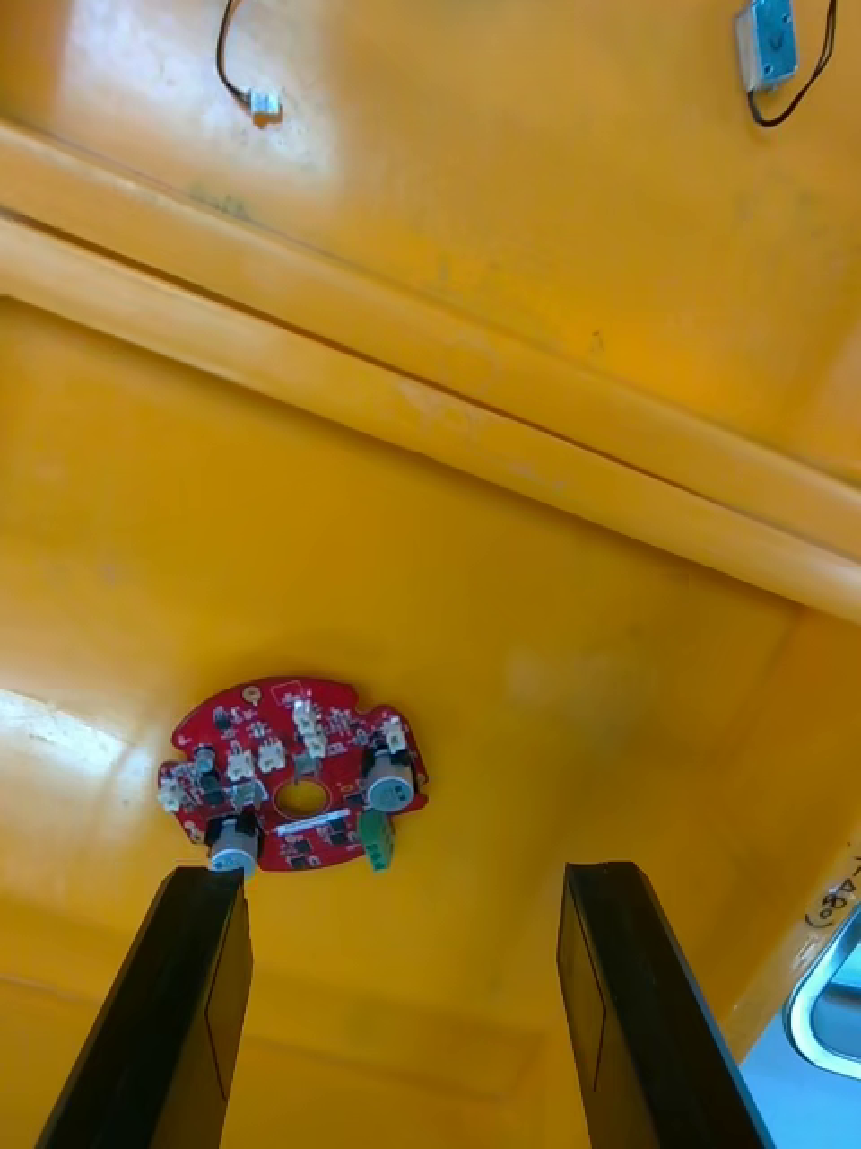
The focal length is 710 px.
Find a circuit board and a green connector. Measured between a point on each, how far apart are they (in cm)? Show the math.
Circuit board: pixel (264, 747), depth ≈ 24.0 cm
Green connector: pixel (375, 832), depth ≈ 25.2 cm
Offset across the image ≈ 5.0 cm
Depth offset = 25.2 - 24.0 = 1.2 cm
Straight-line distance = √(offset across the image² + depth offset²) = √(5.0² + 1.2²) = 5.1 cm
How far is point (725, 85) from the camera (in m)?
0.197
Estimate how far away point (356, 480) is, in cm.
22.7
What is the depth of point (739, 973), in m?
0.221
